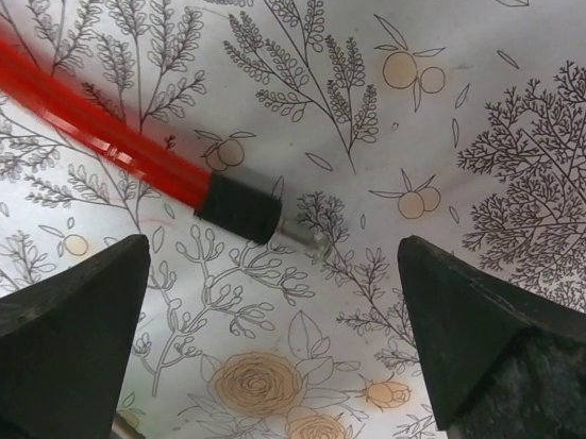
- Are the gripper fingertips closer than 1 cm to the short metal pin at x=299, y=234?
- nope
